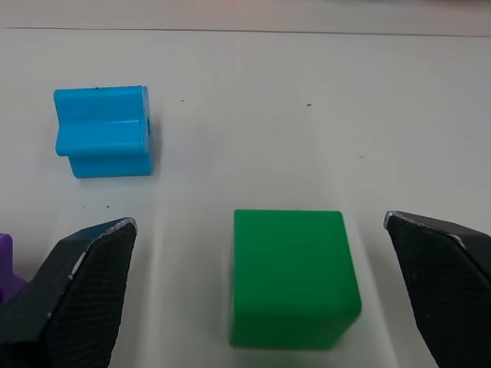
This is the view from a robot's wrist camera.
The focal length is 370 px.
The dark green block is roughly 2.9 centimetres across.
